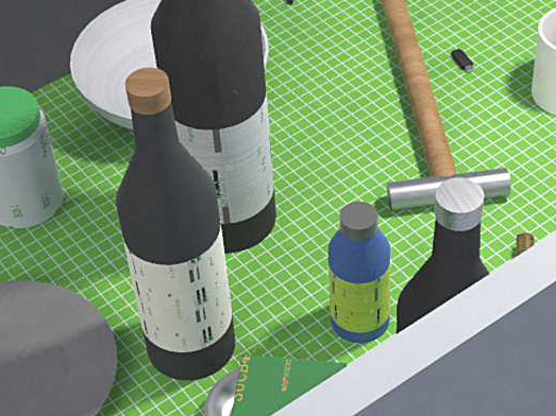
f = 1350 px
The bottle at (173, 241) sits 99.3 cm from the camera.
Looking at pixel (548, 62) and pixel (137, 293), the camera sits closer to pixel (137, 293).
From the viewpoint of this photo, pixel (325, 308) is 116.7 cm away.
The camera sees the jar at (12, 157) at a depth of 117.6 cm.
Straight-line distance, pixel (178, 111) to the jar at (12, 157): 17.3 cm.
In camera coordinates, pixel (486, 208) has a depth of 123.5 cm.
The photo places pixel (113, 88) at a depth of 135.9 cm.
The camera sees pixel (101, 34) at a depth of 137.1 cm.
